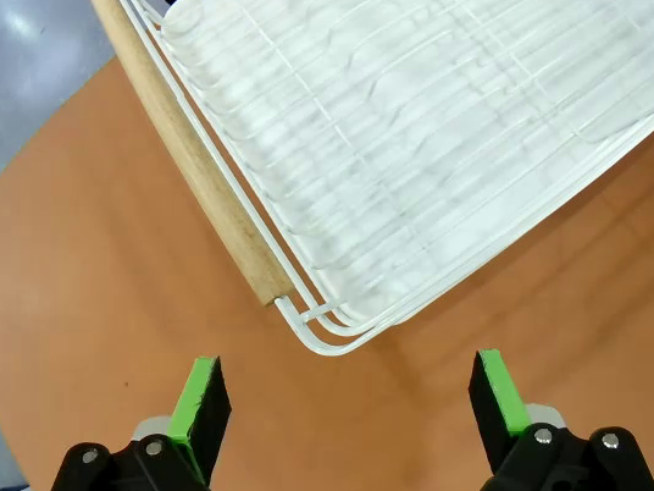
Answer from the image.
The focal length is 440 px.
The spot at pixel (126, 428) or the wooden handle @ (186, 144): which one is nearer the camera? wooden handle @ (186, 144)
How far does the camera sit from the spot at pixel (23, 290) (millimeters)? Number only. 327
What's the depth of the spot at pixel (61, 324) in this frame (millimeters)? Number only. 318
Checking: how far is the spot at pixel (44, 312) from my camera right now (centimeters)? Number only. 32
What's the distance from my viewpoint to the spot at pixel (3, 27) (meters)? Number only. 1.19
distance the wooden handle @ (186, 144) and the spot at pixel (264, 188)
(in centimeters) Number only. 13
